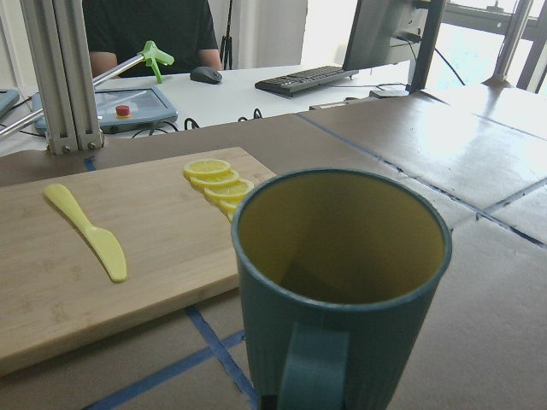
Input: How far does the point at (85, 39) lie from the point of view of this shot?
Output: 19.4 inches from the camera.
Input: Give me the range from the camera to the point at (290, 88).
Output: I'd estimate 49.6 inches.
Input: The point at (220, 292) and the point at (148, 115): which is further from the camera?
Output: The point at (148, 115) is the more distant one.
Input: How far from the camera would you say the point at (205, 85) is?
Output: I'd say 50.5 inches.
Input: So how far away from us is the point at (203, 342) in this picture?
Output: Approximately 11.9 inches.
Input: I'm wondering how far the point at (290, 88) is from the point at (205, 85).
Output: Around 10.8 inches.
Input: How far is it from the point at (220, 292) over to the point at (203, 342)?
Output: Roughly 2.1 inches.
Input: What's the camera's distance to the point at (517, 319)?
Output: It's 14.1 inches away.
